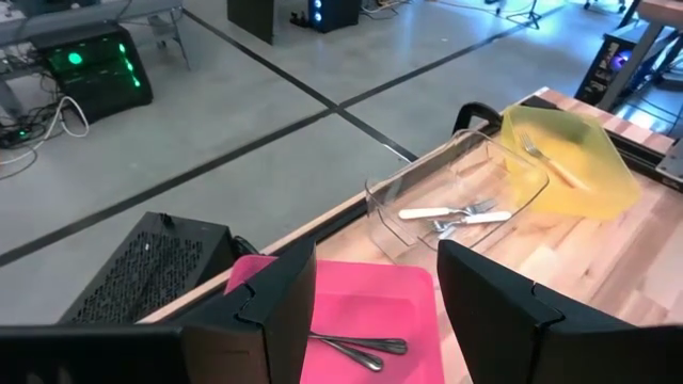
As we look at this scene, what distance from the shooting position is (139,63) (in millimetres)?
2210

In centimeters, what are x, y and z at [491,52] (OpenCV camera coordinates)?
(132.9, -129.5, 311.6)

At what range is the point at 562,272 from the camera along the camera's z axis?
0.524m

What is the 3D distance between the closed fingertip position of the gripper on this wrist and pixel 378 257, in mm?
434

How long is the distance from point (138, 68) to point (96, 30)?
28.2 cm

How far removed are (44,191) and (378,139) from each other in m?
1.839

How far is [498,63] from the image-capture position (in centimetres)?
297.8

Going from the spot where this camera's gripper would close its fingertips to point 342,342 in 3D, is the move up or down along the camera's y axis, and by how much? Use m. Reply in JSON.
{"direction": "down", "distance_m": 0.168}

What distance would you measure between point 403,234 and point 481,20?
3.925 metres

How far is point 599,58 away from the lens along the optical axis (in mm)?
2328

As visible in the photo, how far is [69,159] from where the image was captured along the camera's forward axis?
195.5cm

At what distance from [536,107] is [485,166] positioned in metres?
0.267

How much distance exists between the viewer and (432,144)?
2.119 metres

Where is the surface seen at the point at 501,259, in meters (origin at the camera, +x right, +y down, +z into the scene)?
(0.244, 0.100, 0.537)

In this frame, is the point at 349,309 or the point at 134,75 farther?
the point at 134,75

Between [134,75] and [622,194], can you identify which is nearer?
[622,194]

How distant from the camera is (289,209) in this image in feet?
5.593

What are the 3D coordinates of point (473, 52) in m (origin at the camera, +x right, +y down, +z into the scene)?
(1.159, -1.289, 3.104)

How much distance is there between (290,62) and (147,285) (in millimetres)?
2456

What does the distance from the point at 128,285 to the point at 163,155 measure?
4.590ft

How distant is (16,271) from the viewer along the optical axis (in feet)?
4.738

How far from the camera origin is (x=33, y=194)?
175.6 centimetres

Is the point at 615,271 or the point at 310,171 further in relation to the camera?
the point at 310,171

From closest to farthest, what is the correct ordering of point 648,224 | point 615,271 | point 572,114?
point 615,271 < point 648,224 < point 572,114

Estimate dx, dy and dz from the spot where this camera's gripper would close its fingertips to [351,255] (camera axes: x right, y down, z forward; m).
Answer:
(0.000, 0.074, 0.427)

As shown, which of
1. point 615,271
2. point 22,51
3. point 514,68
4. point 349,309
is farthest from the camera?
point 514,68

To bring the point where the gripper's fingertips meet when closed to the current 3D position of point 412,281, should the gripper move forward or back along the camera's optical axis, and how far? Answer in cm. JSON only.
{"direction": "forward", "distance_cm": 35.2}
